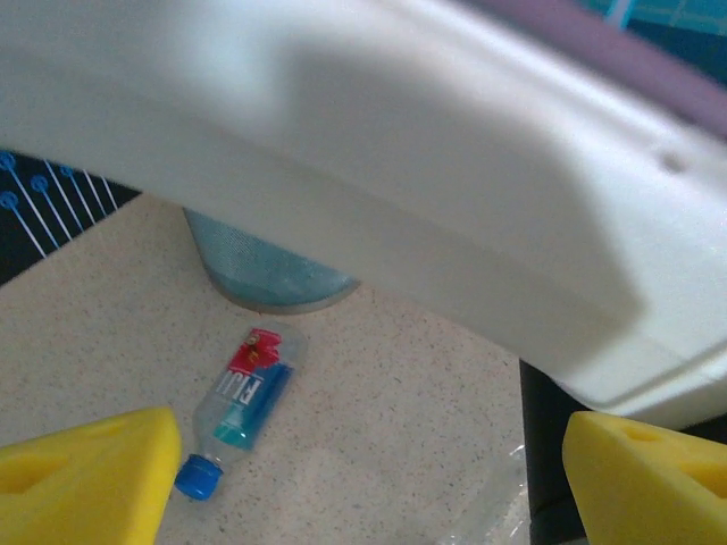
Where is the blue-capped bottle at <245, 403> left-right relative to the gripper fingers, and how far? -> 103 mm to the left.
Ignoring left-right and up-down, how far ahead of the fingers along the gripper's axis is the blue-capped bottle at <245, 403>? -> Approx. 208 mm.
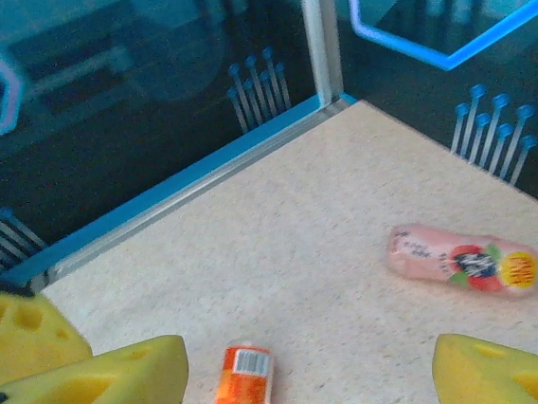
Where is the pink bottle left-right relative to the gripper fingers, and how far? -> 192 mm to the right.
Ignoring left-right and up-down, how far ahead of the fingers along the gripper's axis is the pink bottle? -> Approx. 299 mm.
